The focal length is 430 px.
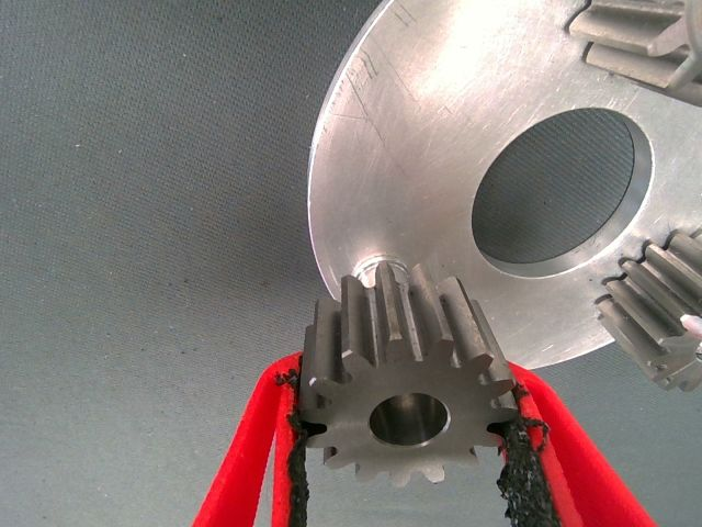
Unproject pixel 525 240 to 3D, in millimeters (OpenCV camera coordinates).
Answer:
(53, -9, 135)

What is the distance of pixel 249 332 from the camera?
143 mm

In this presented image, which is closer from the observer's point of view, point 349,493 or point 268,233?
point 268,233

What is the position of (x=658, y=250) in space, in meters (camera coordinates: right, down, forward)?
(0.093, -0.006, 0.131)

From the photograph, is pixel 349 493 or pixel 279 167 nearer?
pixel 279 167

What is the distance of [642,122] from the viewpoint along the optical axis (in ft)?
0.36

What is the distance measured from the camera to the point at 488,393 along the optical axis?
0.253 ft

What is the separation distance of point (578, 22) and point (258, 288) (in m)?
0.11

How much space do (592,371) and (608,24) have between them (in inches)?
5.53

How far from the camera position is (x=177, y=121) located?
0.10 meters

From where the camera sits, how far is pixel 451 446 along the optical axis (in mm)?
85

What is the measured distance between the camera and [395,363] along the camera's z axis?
0.241 feet

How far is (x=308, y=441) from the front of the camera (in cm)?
8.3

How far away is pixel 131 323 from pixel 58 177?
48 mm

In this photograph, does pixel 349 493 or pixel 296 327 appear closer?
pixel 296 327

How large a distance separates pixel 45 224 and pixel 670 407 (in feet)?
0.86

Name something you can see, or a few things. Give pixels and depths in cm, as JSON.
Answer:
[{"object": "plate", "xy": [439, 132], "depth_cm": 10.6}, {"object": "small gear", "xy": [405, 389], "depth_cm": 7.6}]

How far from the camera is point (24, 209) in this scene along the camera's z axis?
0.11m
